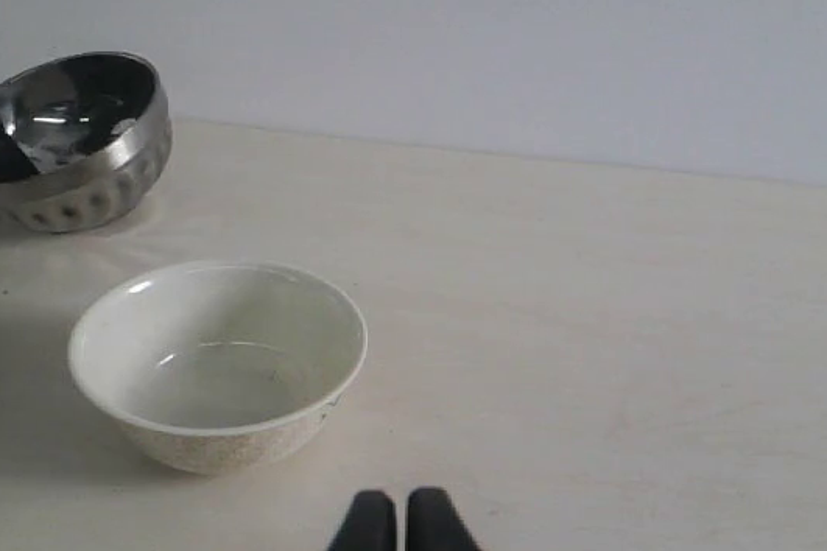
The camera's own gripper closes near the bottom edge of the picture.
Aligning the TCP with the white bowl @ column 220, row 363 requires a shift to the left.
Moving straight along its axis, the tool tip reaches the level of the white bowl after 270 mm.
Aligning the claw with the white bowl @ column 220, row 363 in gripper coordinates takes 94 mm left and 79 mm down.
